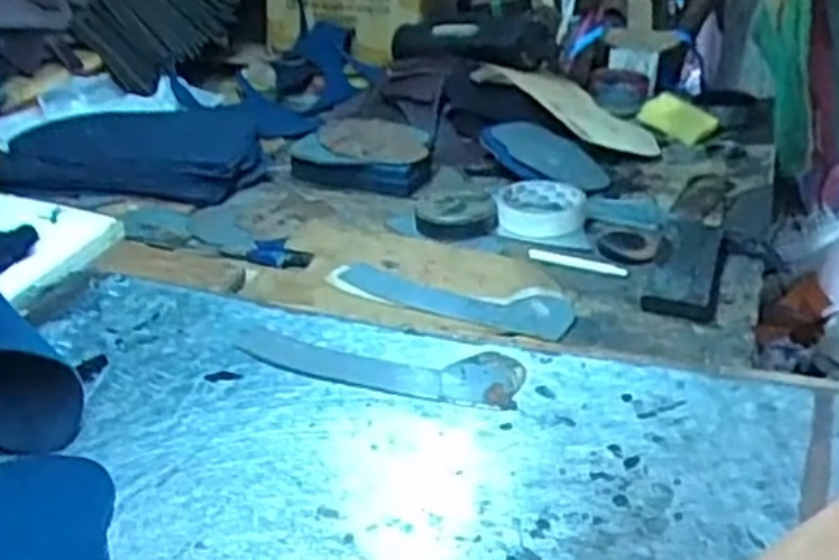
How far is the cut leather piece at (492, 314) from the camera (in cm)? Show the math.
Edge pixels: (333, 277), (575, 320)
Physical span: about 20.7 cm
Apparent span = sqrt((575 - 333)^2 + (320 - 277)^2) = 246 px
Focal length: about 900 px
Depth = focal length * physical span / apparent span = 900 * 20.7 / 246 = 75.7 cm
